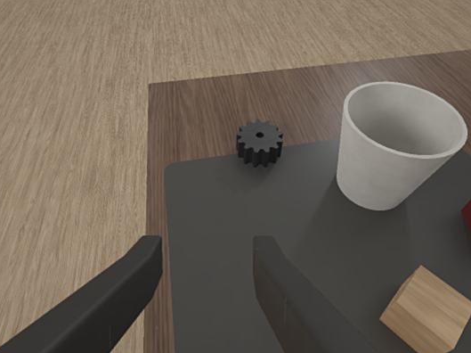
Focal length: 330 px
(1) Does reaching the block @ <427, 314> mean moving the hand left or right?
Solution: Easy: right.
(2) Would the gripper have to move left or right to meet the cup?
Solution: From what I can see, right.
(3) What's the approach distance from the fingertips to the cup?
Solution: It's 0.177 m.
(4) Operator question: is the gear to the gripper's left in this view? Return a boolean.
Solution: false
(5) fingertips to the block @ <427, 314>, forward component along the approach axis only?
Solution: Roughly 0.066 m.
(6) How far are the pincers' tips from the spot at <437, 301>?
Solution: That's about 0.170 m.
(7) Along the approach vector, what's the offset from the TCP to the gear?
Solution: About 0.194 m.
